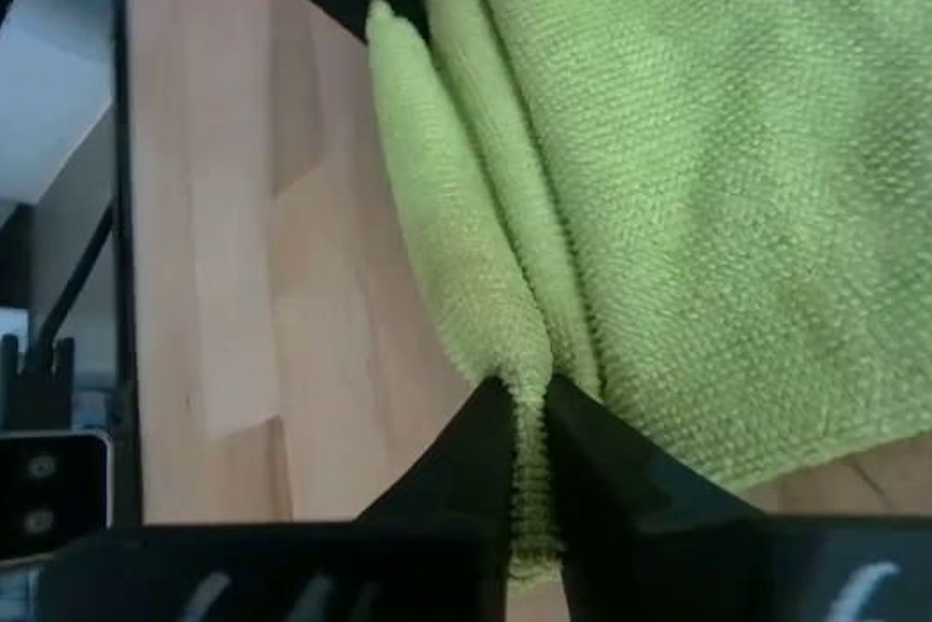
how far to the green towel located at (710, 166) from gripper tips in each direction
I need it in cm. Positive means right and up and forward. (3.0, 4.3, 0.3)
